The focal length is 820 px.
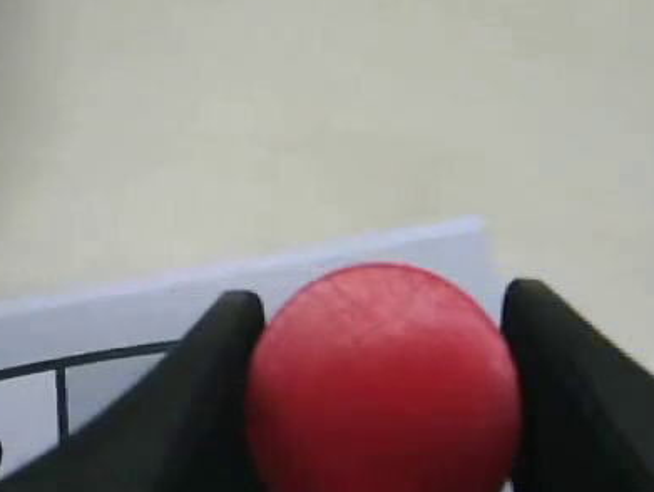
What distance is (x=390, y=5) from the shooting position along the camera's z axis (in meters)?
0.208

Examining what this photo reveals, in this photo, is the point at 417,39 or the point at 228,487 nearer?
the point at 228,487

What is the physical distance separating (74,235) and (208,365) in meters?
0.119

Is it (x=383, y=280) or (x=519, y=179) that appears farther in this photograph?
(x=519, y=179)

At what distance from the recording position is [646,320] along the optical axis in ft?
0.609

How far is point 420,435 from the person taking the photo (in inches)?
3.90

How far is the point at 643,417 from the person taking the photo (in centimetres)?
7.9

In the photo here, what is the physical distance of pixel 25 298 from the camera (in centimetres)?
19.9

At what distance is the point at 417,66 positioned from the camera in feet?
0.668

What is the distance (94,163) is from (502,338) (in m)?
0.134

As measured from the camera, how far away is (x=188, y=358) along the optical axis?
9.6 cm

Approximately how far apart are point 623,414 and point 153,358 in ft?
0.433

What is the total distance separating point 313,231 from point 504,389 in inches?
4.01

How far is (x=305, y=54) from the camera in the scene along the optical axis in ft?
0.679

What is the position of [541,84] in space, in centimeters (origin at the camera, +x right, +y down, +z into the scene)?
(5.3, -4.0, 20.0)

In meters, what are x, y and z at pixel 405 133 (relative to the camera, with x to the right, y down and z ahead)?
(0.019, -0.028, 0.200)

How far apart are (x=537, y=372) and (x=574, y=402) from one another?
1.3 centimetres

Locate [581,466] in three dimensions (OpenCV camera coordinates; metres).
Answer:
(0.025, 0.021, 0.083)

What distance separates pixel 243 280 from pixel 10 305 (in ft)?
0.180

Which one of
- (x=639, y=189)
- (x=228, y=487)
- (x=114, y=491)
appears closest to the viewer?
(x=114, y=491)

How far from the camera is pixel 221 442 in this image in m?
0.092

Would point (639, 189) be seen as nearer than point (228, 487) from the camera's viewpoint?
No

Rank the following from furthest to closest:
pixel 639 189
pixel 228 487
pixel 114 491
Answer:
pixel 639 189
pixel 228 487
pixel 114 491
